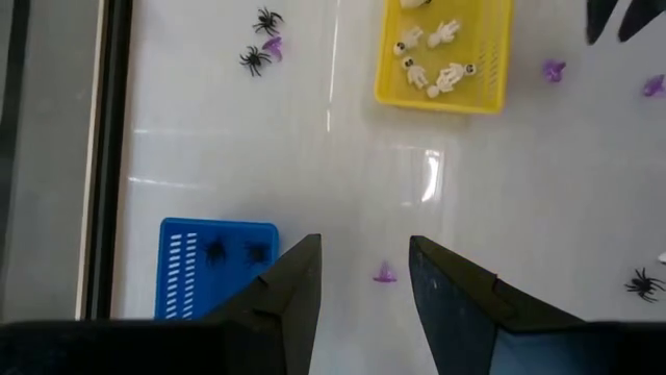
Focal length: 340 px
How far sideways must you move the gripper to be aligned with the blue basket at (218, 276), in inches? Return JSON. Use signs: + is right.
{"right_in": -5.4}
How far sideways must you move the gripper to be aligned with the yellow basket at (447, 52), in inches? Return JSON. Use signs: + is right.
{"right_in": 4.1}
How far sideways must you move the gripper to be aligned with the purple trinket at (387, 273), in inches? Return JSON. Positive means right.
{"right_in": 1.7}
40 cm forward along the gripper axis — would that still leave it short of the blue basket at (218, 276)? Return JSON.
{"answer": false}
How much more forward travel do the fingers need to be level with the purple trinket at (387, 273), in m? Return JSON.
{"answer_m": 0.206}
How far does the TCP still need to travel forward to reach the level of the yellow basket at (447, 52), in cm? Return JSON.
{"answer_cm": 28.1}
